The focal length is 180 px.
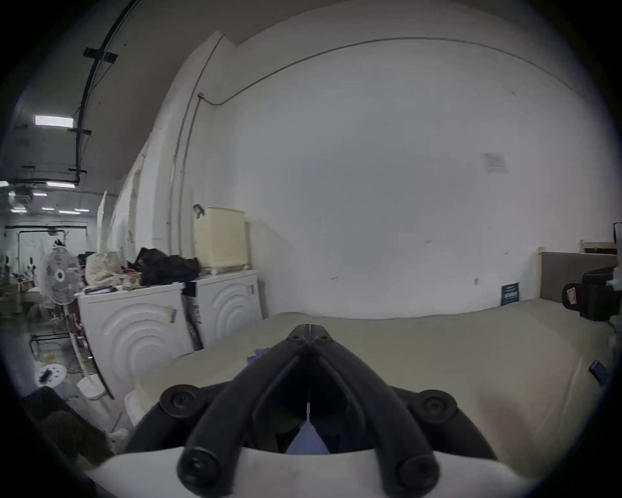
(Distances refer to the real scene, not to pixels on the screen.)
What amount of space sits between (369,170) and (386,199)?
0.239 metres

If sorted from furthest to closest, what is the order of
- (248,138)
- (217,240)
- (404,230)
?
(248,138)
(217,240)
(404,230)

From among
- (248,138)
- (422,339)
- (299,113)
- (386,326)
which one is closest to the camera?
(422,339)

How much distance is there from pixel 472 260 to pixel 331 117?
4.863 ft

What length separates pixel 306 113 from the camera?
1337 millimetres

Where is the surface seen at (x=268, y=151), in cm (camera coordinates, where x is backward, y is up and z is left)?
(-149.9, 89.3, 39.6)

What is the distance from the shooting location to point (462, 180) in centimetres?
88.9

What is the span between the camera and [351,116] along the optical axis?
3.869 feet

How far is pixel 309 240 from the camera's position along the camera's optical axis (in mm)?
1340

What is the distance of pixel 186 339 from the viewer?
74.7 cm

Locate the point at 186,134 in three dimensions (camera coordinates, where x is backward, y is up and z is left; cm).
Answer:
(-156.3, 136.7, 148.2)

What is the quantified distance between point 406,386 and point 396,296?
0.732 metres

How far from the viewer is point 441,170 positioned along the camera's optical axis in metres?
0.946

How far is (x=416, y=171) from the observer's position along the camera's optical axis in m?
1.020

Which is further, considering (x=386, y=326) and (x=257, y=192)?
(x=257, y=192)

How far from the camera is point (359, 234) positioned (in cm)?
118.9

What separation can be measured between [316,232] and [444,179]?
97.8 cm

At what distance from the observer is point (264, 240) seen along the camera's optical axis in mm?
1507

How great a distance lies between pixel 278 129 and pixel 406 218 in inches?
52.88

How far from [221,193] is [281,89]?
1.323m

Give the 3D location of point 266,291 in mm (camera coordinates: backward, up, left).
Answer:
(-1510, -354, 380)

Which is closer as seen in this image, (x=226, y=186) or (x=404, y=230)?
(x=404, y=230)

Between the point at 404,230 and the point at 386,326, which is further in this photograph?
the point at 404,230
